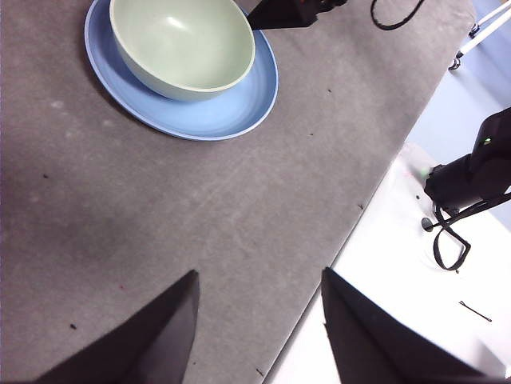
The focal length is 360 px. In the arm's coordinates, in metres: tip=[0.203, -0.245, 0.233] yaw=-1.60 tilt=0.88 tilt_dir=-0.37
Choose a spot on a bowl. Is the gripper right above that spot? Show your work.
Bowl: pixel (182, 44)
Going straight down, the gripper lands at: (167, 333)
Error right in the picture: about -0.019 m (measured parallel to the ground, though from here the point appears right of the landing spot)
Error up in the picture: about 0.299 m
Picture right, in the arm's axes = (cos(yaw), sin(yaw)) = (cos(-1.60), sin(-1.60)) = (-0.029, -1.000)
Picture up, in the arm's axes = (-sin(yaw), cos(yaw)) = (1.000, -0.029)
Move = error right * picture right + error up * picture up = -0.019 * (-0.029, -1.000) + 0.299 * (1.000, -0.029) = (0.300, 0.010) m
Target = tip + move = (0.203, -0.245) + (0.300, 0.010) = (0.503, -0.235) m
Length of the move = sqrt(0.300^2 + 0.010^2) = 0.300 m
Lined up (within 0.02 m)? 0.300 >= 0.02, so no
